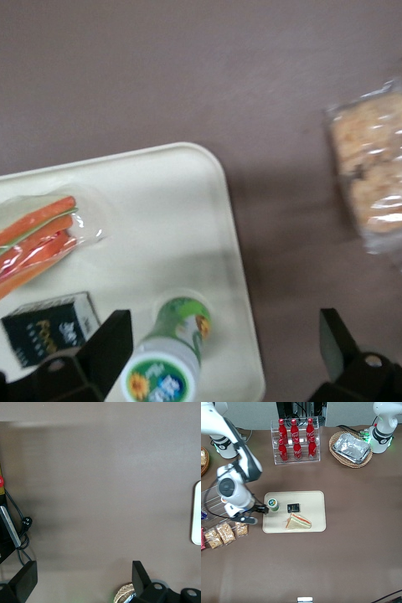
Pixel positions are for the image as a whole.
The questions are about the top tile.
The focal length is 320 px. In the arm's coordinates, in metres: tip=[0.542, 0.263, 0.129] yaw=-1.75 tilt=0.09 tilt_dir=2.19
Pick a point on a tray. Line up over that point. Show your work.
Tray: pixel (145, 184)
Spot straight below the gripper: (249, 230)
Offset right in the image ≈ -0.091 m
Offset up in the image ≈ 0.043 m
Image right, in the arm's axes = (cos(yaw), sin(yaw)) = (cos(-1.75), sin(-1.75)) = (-0.178, -0.984)
Image up, in the arm's axes = (-sin(yaw), cos(yaw)) = (0.984, -0.178)
Move = offset right × image right + offset up × image up = -0.091 × (-0.178, -0.984) + 0.043 × (0.984, -0.178) = (0.059, 0.082) m
Target = tip + move = (0.542, 0.263) + (0.059, 0.082) = (0.601, 0.345) m
Distance to move = √(0.059² + 0.082²) = 0.101 m
Already lined up (within 0.02 m)? 0.101 ≥ 0.02, so no
